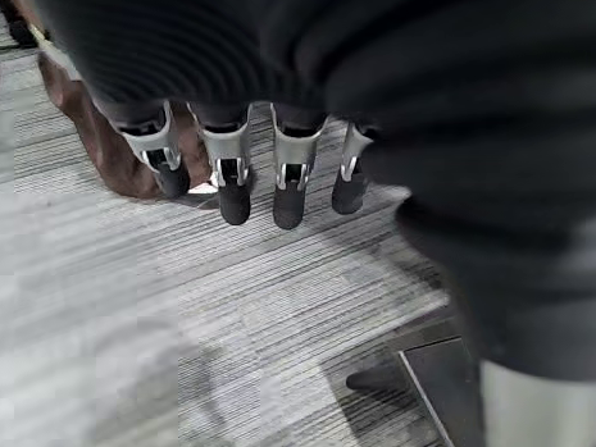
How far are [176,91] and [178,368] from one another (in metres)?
0.573

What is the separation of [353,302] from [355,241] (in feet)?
0.366

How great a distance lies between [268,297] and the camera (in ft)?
2.123

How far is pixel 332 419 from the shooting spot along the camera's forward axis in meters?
0.588

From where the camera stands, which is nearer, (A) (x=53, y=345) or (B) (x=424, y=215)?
(B) (x=424, y=215)

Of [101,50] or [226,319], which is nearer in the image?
[101,50]

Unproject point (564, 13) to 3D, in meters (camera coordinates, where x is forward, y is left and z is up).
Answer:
(0.042, -0.025, 0.019)

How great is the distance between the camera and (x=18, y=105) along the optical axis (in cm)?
72.5

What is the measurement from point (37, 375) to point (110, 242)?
0.746ft

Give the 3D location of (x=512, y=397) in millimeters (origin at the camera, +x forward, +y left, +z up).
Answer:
(68, -37, -30)

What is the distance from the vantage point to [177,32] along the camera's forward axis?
2.73 inches

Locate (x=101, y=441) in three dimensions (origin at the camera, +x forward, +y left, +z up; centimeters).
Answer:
(51.6, 27.7, -30.8)

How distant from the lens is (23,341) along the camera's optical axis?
1.806 feet

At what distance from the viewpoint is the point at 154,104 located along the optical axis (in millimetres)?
103

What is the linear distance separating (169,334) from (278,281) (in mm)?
195

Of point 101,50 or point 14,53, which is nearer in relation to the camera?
point 101,50

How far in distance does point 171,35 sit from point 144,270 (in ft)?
2.007

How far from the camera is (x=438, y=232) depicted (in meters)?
0.063

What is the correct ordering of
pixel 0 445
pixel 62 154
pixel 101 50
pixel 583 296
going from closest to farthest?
pixel 583 296, pixel 101 50, pixel 0 445, pixel 62 154

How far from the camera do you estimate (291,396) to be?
591 millimetres

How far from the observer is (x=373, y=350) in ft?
2.117

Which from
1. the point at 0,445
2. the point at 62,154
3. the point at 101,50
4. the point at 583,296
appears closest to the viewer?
the point at 583,296

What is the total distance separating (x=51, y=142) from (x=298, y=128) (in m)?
0.719
